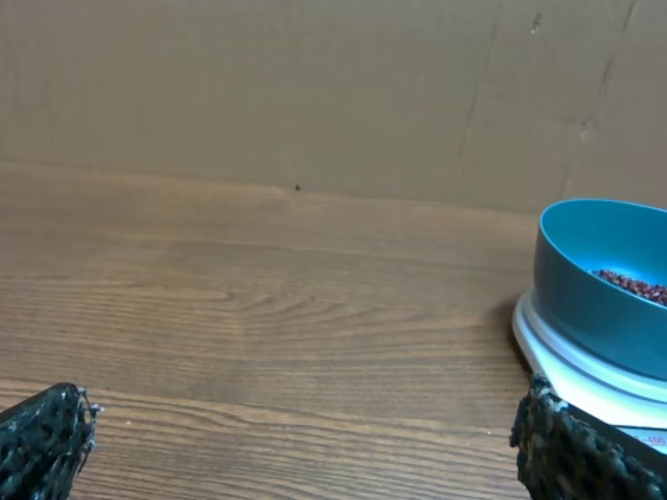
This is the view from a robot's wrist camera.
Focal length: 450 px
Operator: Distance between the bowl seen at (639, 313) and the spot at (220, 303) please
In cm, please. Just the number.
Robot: 29.7
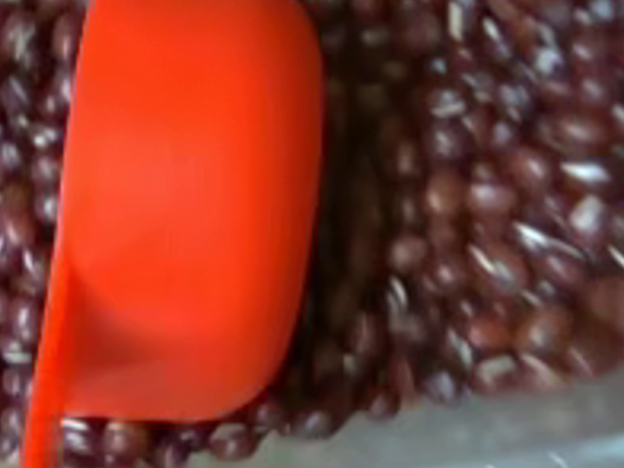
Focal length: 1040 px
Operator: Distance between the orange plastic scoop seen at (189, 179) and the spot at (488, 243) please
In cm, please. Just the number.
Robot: 4.1
